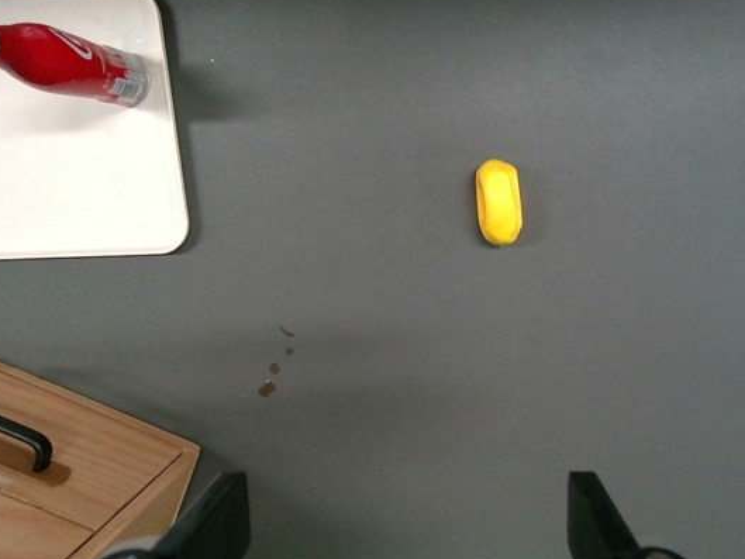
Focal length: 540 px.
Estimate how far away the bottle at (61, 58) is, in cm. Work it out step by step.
Actual size: about 5.1 cm
Edge pixels: (51, 91), (70, 34)
Size in the image = sqrt((70 - 51)^2 + (91 - 34)^2) = 60 px
Distance = focal length * actual size / size in the image = 540 * 5.1 / 60 = 45.9 cm
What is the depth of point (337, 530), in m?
0.646
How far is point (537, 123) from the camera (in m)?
0.537
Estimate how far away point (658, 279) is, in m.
0.566
